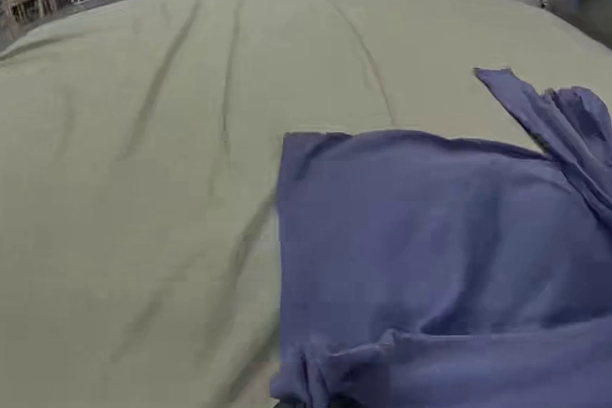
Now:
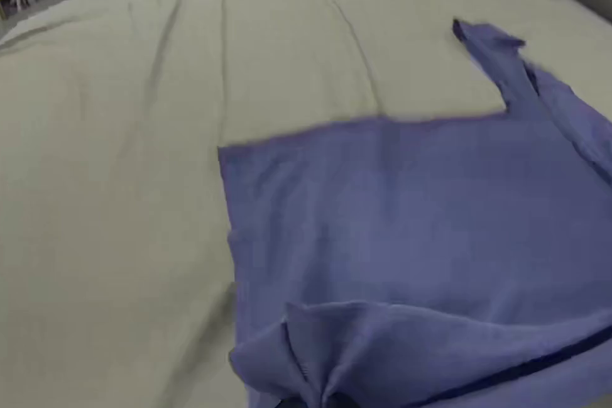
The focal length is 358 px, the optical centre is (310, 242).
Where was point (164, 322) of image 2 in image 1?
out of view
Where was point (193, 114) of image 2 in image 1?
[180, 160]
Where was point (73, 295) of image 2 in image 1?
[22, 376]
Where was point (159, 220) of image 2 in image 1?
[123, 299]
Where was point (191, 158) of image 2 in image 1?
[170, 219]
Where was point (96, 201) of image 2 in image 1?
[58, 261]
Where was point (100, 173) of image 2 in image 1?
[68, 225]
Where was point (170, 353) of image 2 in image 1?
out of view
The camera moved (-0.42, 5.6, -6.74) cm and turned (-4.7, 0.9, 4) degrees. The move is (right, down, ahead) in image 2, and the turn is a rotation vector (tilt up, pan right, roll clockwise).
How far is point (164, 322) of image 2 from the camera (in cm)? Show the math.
In image 1: out of view, so can't triangulate
Estimated depth ~ 27.0 cm
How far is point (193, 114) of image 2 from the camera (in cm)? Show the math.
In image 1: (180, 160)
Lens distortion: too large to triangulate
Estimated depth ~ 42.1 cm
